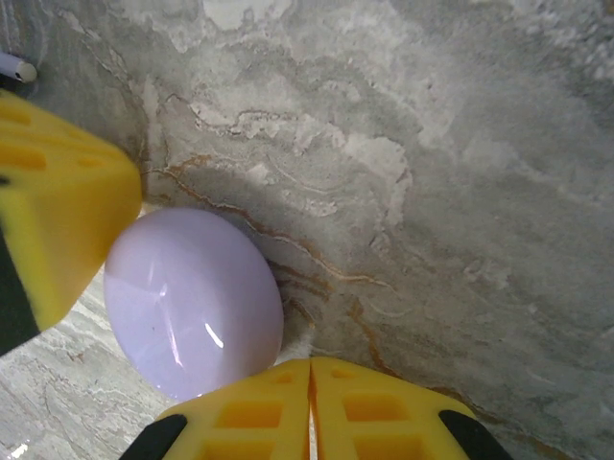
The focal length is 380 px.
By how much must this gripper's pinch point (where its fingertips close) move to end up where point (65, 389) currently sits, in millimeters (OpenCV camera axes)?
(-108, 35, 71)

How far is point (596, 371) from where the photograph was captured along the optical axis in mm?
64

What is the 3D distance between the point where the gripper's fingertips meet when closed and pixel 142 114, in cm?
7.9

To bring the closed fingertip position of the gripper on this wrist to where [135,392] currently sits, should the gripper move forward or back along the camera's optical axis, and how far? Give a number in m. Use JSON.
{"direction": "forward", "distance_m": 0.043}

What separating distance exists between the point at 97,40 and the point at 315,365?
0.098 m

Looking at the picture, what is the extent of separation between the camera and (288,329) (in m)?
0.094

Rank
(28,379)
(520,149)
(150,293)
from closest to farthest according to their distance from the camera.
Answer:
(520,149) < (150,293) < (28,379)

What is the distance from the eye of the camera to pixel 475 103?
0.200 feet

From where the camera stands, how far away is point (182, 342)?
0.080m

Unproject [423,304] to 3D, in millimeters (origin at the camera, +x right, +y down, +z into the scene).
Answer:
(23, 15, 75)

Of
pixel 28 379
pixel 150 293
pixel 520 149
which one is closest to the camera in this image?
pixel 520 149

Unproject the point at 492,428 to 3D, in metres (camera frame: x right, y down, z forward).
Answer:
(0.038, 0.040, 0.076)

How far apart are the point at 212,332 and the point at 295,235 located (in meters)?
0.027

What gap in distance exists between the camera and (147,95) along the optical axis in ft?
0.307

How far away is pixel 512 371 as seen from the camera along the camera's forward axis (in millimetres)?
70

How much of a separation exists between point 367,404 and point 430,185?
4.3 cm

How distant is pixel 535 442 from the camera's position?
7.2 cm

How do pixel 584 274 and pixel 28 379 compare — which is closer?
pixel 584 274

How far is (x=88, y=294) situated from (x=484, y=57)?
139 millimetres

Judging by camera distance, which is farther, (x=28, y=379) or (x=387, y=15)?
(x=28, y=379)

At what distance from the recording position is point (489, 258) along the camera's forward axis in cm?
6.7

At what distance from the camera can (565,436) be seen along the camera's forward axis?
6.9 centimetres

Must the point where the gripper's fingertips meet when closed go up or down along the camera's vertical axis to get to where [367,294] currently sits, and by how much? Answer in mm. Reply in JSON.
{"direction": "up", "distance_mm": 22}

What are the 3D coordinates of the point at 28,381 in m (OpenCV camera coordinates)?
(-0.137, 0.074, 0.181)

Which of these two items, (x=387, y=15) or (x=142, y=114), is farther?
(x=142, y=114)

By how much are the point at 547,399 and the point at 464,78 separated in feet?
0.196
